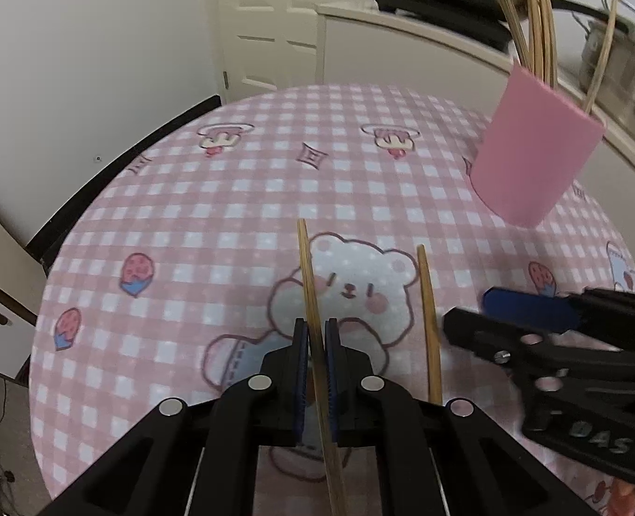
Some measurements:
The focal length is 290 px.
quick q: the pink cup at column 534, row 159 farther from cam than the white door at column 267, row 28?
No
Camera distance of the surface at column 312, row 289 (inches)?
6.0 inches
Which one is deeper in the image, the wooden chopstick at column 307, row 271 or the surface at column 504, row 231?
The surface at column 504, row 231
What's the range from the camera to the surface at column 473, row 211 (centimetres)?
19.1 centimetres
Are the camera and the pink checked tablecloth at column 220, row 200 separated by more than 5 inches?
Yes
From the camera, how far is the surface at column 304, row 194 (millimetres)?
192 millimetres
